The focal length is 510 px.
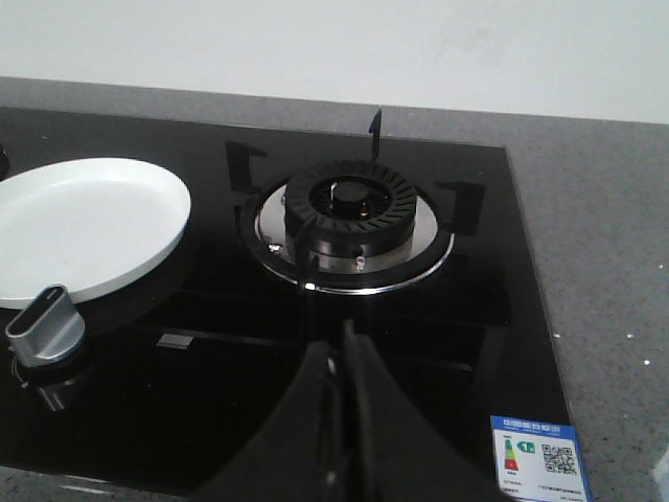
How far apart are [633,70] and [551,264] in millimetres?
320

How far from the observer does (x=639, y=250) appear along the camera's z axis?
43.4cm

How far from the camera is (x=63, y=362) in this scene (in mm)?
319

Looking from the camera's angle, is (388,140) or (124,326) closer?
(124,326)

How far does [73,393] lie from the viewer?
1.012ft

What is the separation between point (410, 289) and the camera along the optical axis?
15.03 inches

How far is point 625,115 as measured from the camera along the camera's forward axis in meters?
0.626

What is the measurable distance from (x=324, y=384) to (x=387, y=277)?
28.8 centimetres

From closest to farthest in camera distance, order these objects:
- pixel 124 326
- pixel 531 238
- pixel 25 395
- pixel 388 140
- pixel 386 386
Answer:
1. pixel 386 386
2. pixel 25 395
3. pixel 124 326
4. pixel 531 238
5. pixel 388 140

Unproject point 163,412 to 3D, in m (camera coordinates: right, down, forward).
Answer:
(-0.097, 0.100, 0.299)

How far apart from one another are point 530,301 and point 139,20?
22.10 inches

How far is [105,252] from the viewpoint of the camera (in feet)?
1.312

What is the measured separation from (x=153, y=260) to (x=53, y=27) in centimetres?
46.4

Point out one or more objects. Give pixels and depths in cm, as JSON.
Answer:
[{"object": "energy label", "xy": [538, 455], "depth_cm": 28.2}]

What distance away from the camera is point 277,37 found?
0.629 metres

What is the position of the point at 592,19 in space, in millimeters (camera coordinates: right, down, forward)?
(283, -238, 563)

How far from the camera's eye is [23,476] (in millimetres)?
271

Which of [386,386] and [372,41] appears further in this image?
[372,41]
